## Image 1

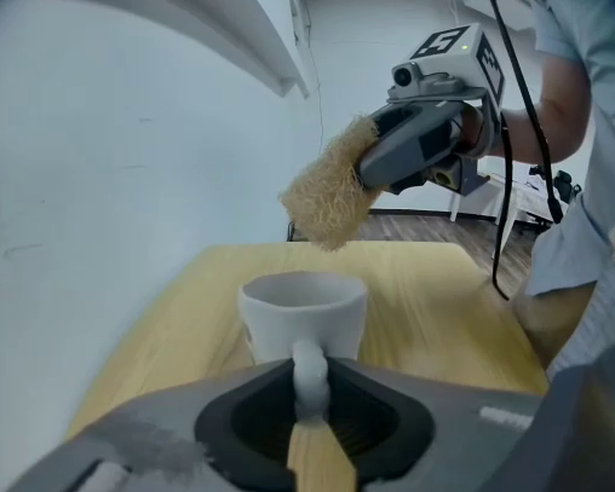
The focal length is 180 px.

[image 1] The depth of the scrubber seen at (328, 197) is 11.8 cm.
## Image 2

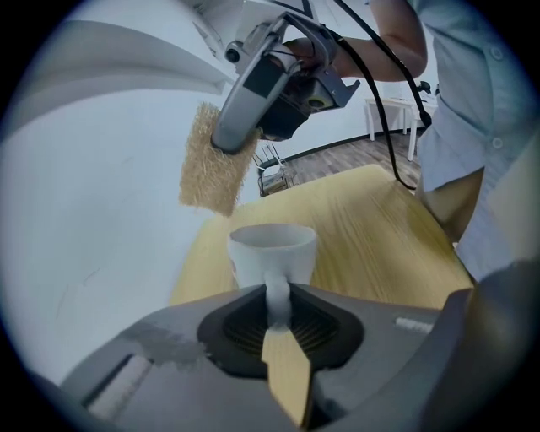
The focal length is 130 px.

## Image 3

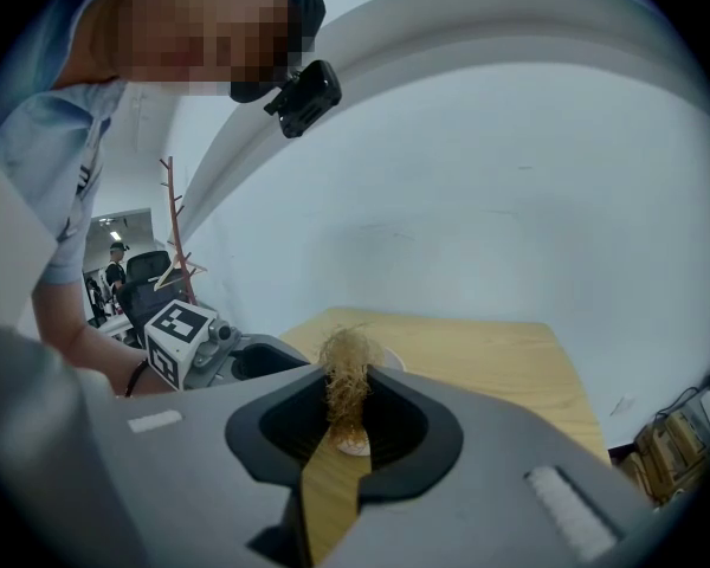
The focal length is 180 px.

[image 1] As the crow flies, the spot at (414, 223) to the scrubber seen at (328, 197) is 208.4 cm.
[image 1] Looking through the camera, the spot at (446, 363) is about 13.9 cm away.
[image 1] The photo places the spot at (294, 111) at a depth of 149.3 cm.
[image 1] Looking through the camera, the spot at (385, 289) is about 24.5 cm away.
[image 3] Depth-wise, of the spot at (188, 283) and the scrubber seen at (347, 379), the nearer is the scrubber seen at (347, 379).
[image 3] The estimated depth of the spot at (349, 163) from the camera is 41.8 cm.
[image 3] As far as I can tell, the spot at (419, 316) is 44.7 cm from the camera.
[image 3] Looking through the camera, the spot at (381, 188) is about 40.1 cm away.
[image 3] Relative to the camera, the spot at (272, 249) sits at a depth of 68.0 cm.
